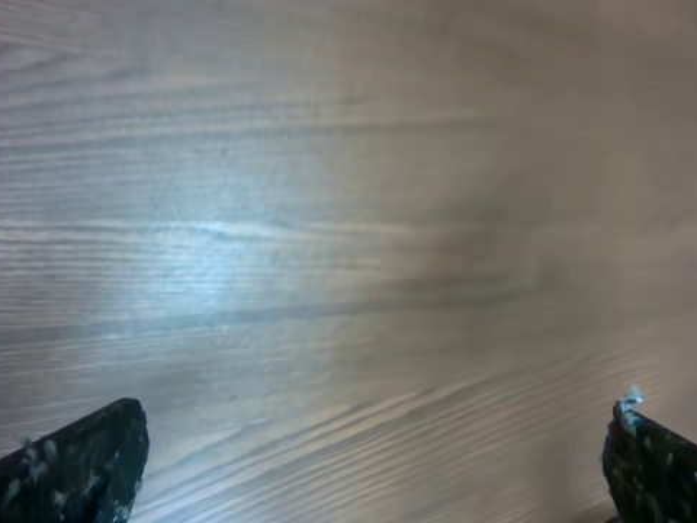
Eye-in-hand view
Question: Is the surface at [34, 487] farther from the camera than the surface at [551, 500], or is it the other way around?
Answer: It would be the surface at [551, 500].

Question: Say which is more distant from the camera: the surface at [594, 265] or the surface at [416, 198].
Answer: Farther: the surface at [594, 265]

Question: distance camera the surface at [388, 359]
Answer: Depth: 44.1 cm.

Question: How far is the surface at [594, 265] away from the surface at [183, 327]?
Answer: I get 49.1 cm.

